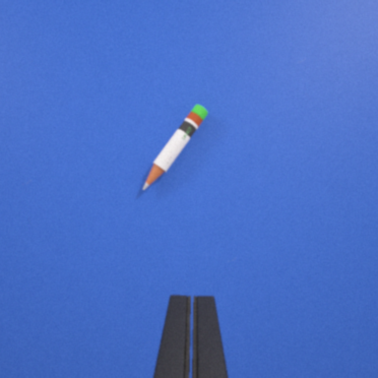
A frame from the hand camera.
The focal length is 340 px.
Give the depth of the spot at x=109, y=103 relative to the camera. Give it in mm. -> ~376 millimetres
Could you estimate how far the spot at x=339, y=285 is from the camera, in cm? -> ~36 centimetres
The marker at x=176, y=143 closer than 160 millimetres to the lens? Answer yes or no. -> no
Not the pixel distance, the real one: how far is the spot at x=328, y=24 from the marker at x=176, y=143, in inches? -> ~9 inches
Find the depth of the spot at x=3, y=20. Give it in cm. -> ~39 centimetres
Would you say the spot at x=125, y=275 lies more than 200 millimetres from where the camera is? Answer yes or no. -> yes
